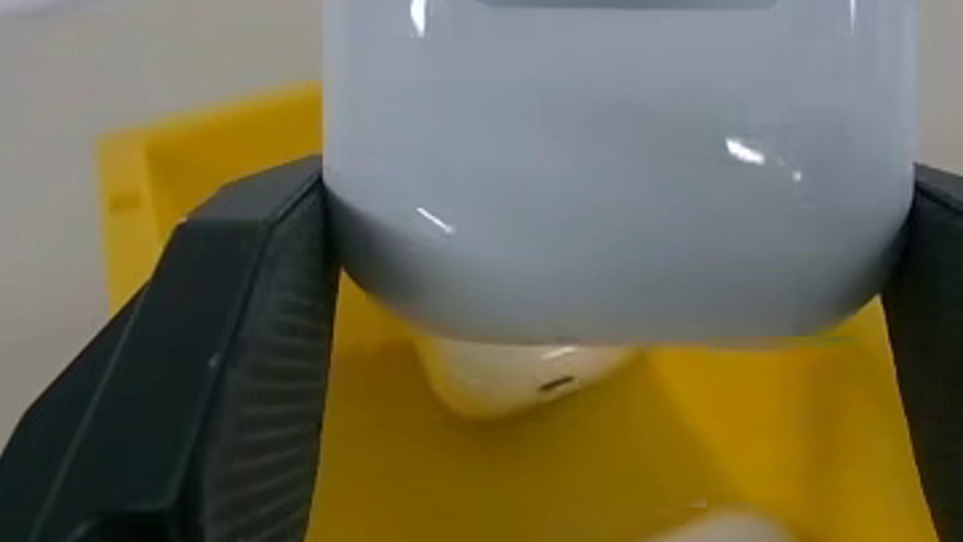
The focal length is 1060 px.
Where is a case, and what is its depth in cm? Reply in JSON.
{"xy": [614, 86], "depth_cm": 8.8}
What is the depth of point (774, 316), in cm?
8.8
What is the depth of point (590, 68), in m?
0.088
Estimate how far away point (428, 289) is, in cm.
9.1
